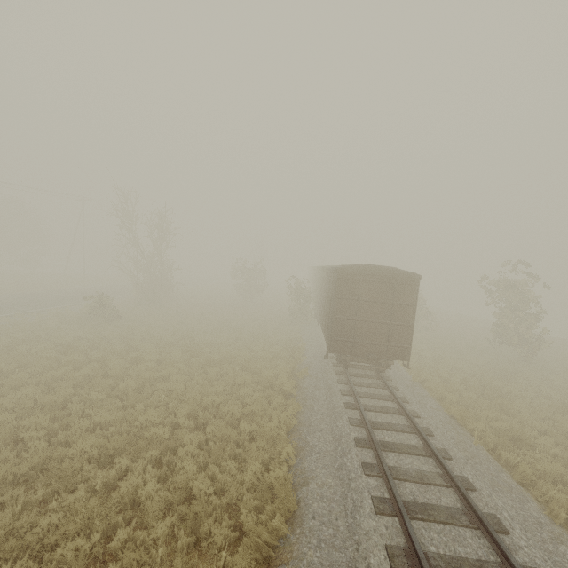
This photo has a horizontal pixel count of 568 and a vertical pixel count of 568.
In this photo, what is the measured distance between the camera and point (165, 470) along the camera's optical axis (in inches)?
261

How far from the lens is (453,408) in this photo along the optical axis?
1066 cm

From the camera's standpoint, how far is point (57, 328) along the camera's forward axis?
1597 centimetres

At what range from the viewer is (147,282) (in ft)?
82.0

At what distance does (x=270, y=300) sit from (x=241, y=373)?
26704 millimetres

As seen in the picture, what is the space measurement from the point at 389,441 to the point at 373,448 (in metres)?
0.72

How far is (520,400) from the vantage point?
12531 mm

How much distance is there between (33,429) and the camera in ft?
24.8

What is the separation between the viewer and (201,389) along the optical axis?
35.0 feet

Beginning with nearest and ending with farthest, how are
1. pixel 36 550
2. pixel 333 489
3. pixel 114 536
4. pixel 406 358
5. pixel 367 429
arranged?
pixel 36 550 < pixel 114 536 < pixel 333 489 < pixel 367 429 < pixel 406 358

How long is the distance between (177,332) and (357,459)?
531 inches

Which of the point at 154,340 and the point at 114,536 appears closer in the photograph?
the point at 114,536

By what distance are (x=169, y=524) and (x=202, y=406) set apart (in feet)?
13.2

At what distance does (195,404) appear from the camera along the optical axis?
9.15m

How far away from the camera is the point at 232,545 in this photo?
17.4 feet

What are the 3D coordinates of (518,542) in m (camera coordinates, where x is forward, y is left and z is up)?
(5.25, -4.34, -4.78)

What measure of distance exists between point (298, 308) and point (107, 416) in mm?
17038

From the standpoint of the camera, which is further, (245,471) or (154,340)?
(154,340)

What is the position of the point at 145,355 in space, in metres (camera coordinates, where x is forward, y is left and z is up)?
(13.42, 6.52, -3.38)

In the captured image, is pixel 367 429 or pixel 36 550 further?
pixel 367 429

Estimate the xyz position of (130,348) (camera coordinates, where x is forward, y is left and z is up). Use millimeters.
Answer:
(14391, 7802, -3260)

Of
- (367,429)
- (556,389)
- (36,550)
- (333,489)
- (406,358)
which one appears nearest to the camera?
(36,550)
